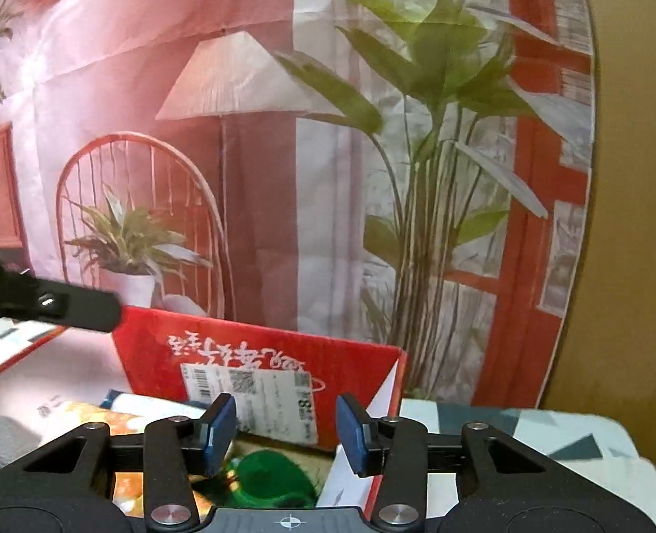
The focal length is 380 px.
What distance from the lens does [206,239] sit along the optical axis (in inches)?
23.22

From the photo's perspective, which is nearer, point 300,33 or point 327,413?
point 327,413

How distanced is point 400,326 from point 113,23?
703 millimetres

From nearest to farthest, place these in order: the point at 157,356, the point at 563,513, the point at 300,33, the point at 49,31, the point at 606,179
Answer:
1. the point at 563,513
2. the point at 157,356
3. the point at 606,179
4. the point at 300,33
5. the point at 49,31

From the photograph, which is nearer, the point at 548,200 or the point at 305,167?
the point at 548,200

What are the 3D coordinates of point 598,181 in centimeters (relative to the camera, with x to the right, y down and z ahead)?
(35.5, -12.0, 40.7)

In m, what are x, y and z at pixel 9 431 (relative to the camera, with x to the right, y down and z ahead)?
(-0.246, 0.123, 0.204)

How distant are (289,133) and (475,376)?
0.436 metres

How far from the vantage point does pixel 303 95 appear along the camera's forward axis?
48.7 centimetres

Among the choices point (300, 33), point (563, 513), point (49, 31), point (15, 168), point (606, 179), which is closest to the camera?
point (563, 513)

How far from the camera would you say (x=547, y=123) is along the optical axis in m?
0.414

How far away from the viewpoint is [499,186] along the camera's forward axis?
0.457m

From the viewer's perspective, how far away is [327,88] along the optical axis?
0.478 meters

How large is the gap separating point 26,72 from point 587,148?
40.52 inches

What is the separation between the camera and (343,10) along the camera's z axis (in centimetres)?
43.5

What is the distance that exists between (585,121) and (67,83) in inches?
33.61

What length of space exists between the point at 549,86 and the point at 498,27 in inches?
3.82

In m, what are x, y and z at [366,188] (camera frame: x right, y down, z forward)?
(0.052, -0.104, 0.508)

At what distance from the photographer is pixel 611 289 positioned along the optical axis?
0.425 metres

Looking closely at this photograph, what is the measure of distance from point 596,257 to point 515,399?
24.5 centimetres

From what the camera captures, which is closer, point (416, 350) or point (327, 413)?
point (327, 413)

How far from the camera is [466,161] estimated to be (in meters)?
0.461

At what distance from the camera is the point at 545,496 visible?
0.176 feet
